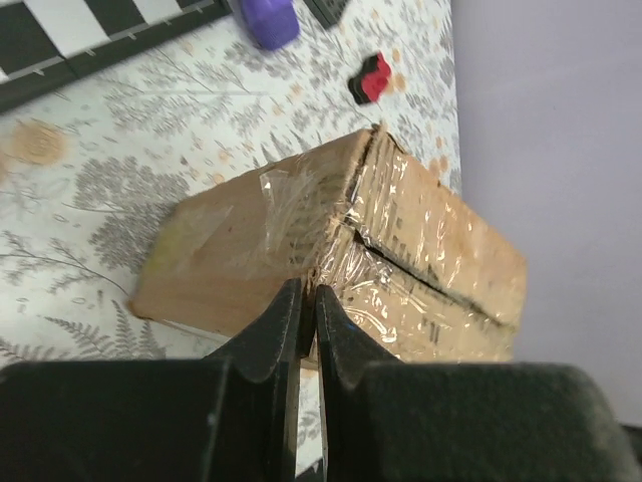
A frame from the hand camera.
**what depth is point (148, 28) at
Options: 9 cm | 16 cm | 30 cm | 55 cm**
30 cm

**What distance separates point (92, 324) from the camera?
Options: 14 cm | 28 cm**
28 cm

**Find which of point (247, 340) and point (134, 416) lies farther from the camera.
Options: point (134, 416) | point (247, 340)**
point (247, 340)

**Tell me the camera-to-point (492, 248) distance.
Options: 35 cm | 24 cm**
24 cm

